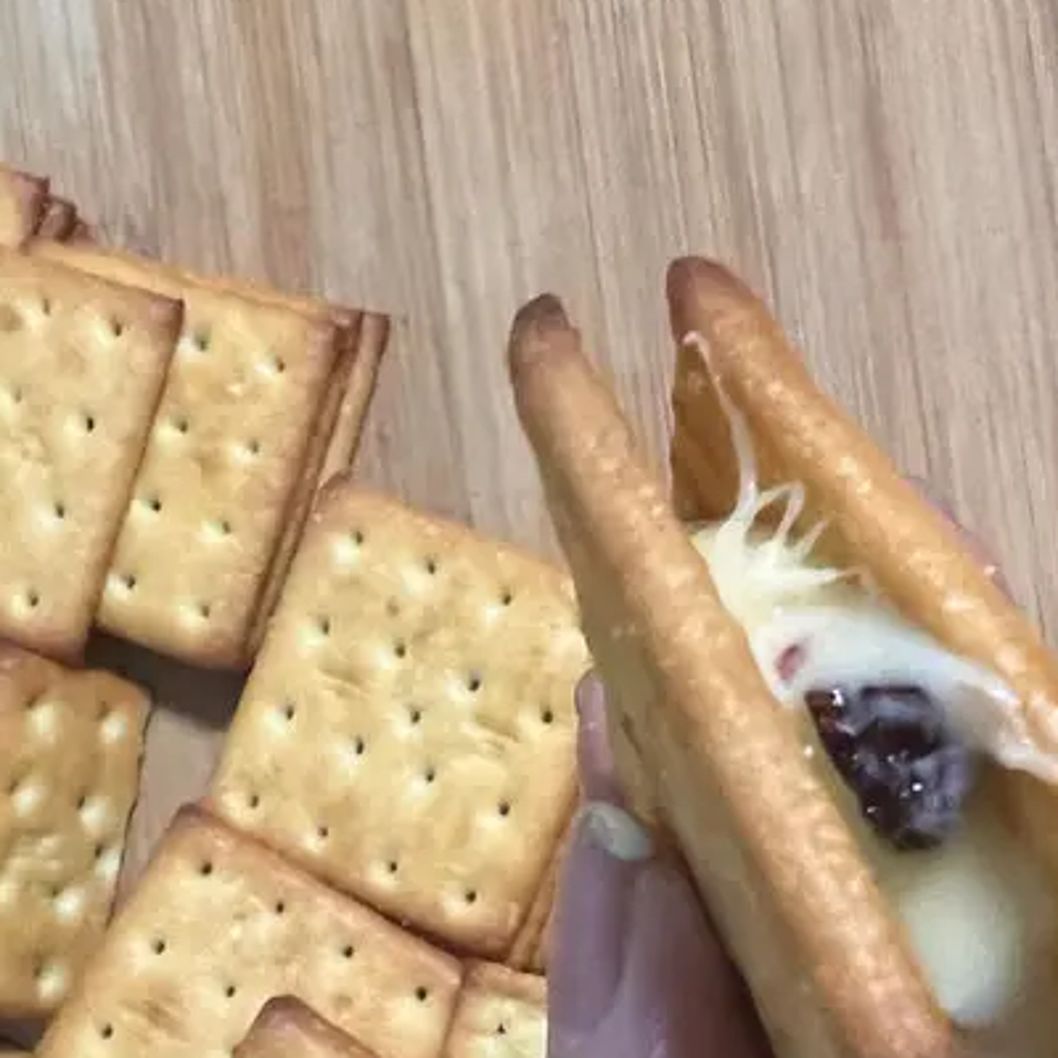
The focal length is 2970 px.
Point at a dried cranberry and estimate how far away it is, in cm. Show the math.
Pixel: (897, 760)
Opposite edges: (842, 691), (953, 834)
Span in pixels = √((953 - 842)² + (834 - 691)²) = 181 px
Actual span ≈ 1.0 cm
Depth = focal length · actual span / span in pixels = 2970 · 1.0 / 181 = 16.4 cm
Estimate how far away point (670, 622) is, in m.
0.154
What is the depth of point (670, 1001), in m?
0.194
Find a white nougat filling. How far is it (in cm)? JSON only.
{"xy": [956, 876], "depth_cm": 17.2}
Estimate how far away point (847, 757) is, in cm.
16.9
